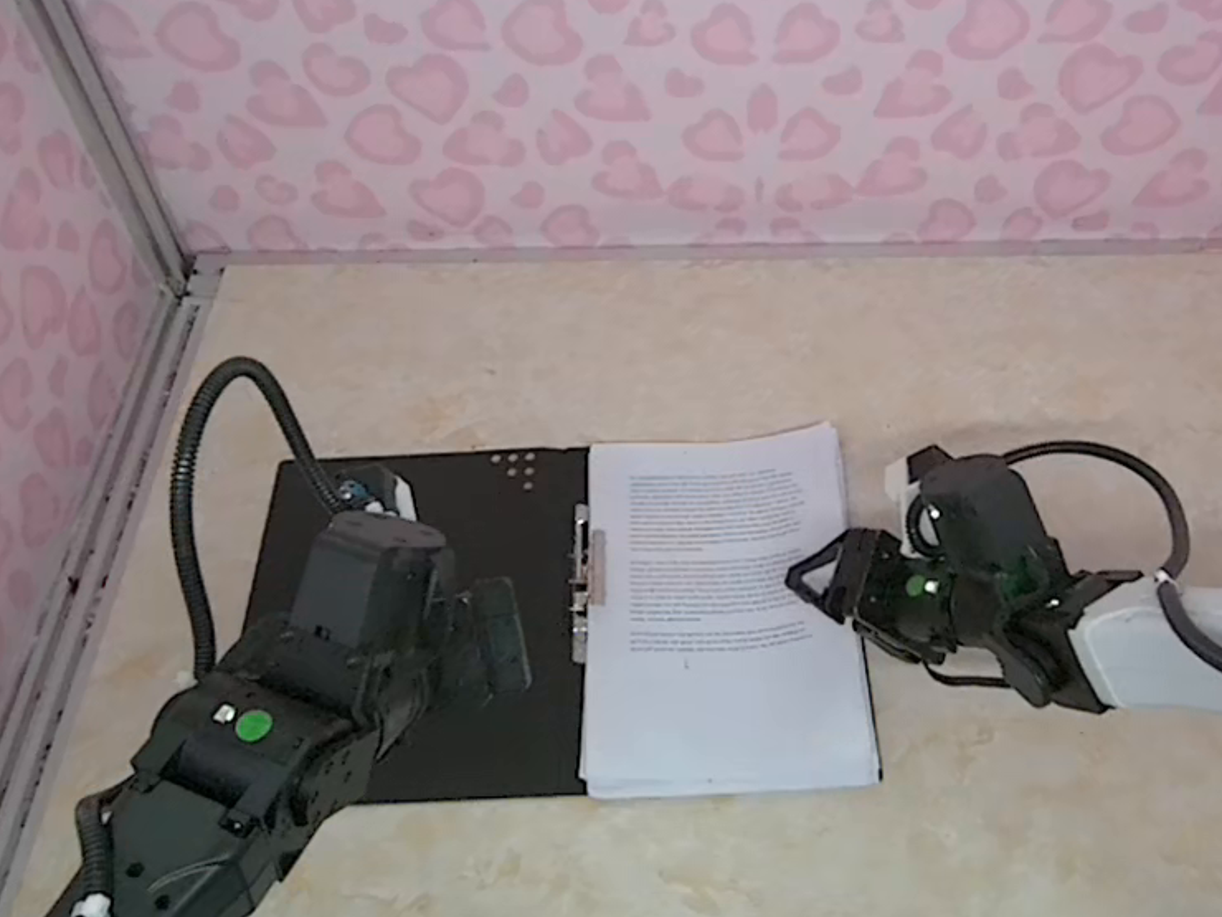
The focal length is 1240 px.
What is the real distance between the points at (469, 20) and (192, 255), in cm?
41.7
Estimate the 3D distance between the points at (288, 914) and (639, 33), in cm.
74.0
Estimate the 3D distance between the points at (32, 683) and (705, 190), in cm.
72.6
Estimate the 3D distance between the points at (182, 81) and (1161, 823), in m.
1.010
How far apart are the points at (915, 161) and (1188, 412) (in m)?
0.340
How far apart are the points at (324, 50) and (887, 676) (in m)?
0.716
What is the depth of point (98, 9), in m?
1.050
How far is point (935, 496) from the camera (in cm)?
76.8
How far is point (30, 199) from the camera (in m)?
1.046
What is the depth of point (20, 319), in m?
1.028
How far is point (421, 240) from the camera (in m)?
1.263
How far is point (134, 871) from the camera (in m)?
0.489
